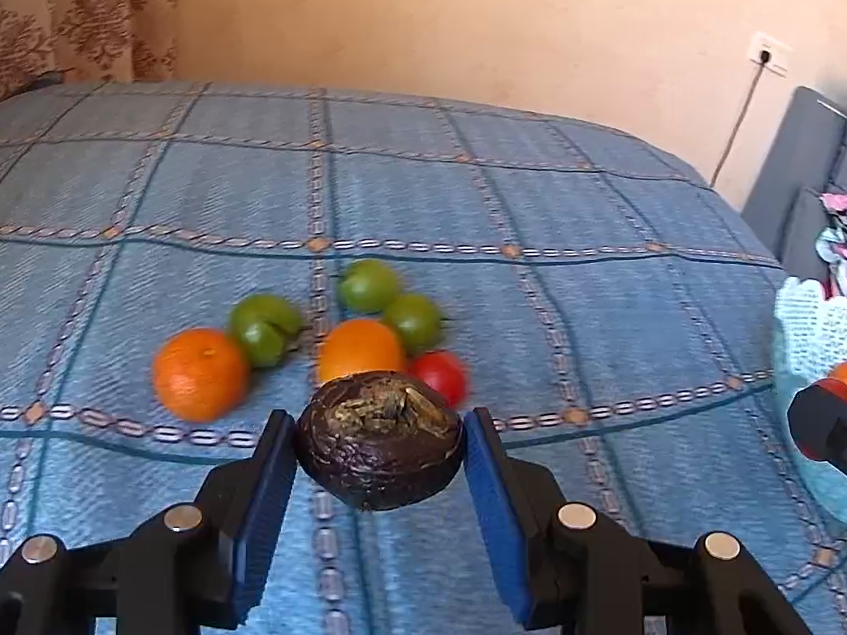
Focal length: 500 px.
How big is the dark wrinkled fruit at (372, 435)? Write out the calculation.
Actual span: about 3.8 cm
Edges: (313, 396), (446, 484)
Span in the image = sqrt((446 - 313)^2 + (484 - 396)^2) = 159 px
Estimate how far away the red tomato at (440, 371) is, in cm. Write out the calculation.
Actual span: about 2.5 cm
Edges: (421, 355), (465, 391)
Span in the image = sqrt((465 - 421)^2 + (391 - 355)^2) = 57 px
Depth = focal length * actual span / span in the image = 500 * 2.5 / 57 = 21.9 cm
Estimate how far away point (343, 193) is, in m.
0.340
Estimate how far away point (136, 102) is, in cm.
41.3
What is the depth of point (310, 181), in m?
0.345
